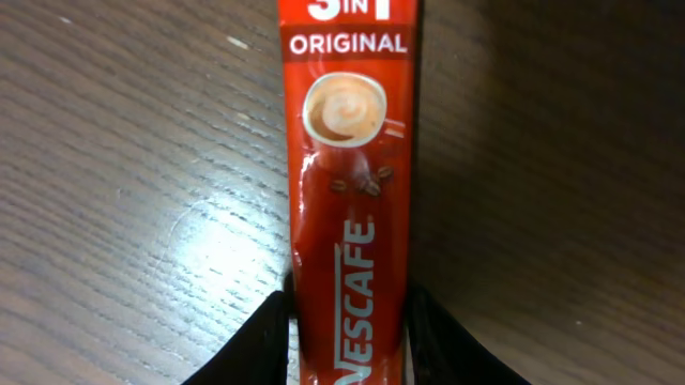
[INFO] fingertips to the red pack at [348, 43]: 7.0cm
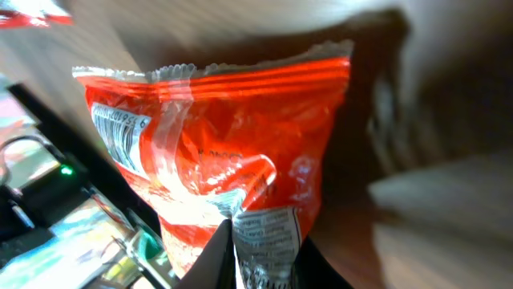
[INFO] fingertips to the barcode at [120, 125]: 7.2cm
